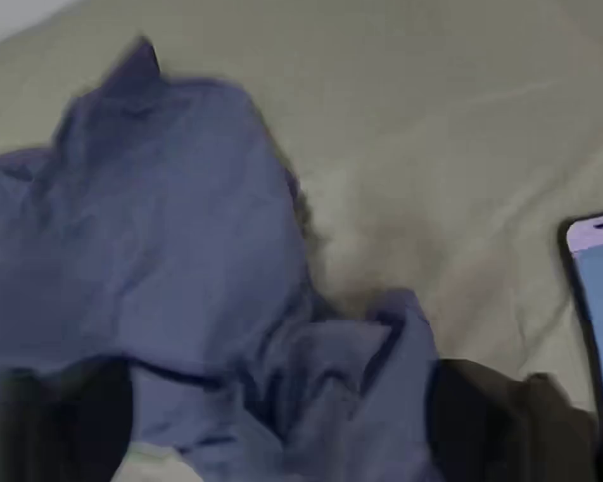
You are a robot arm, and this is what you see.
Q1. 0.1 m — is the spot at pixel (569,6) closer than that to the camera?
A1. no

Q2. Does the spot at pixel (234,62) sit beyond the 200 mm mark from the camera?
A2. yes

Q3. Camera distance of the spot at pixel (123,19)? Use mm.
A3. about 485 mm

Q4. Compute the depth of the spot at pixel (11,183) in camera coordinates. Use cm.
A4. about 30.2 cm

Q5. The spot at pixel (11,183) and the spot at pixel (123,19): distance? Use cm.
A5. about 36.9 cm

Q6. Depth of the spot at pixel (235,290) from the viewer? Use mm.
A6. about 210 mm

